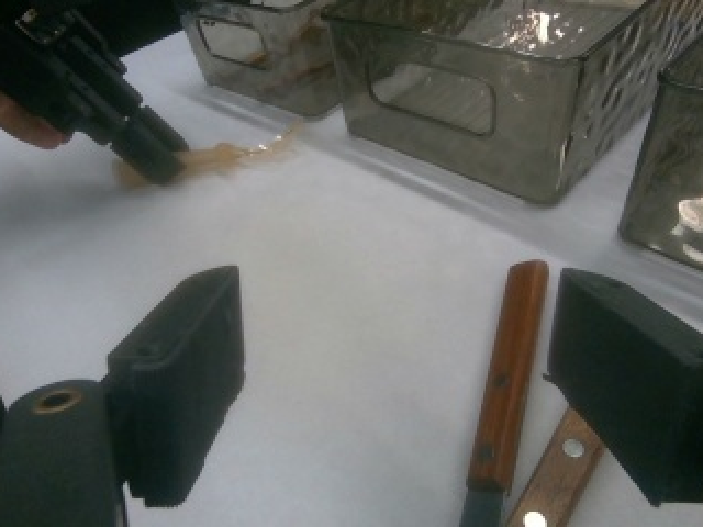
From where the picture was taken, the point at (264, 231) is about 0.266 m away.
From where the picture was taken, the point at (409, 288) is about 0.219 m away.
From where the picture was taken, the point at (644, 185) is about 0.192 m away.
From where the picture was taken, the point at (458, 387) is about 0.181 m away.
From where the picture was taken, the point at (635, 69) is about 0.235 m away.
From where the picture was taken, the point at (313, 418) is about 0.182 m away.
